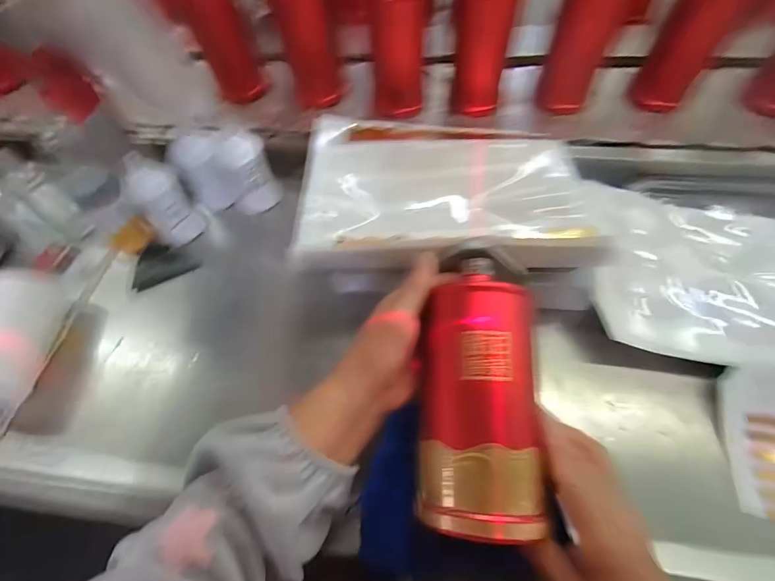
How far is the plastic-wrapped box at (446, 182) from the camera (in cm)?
46.4
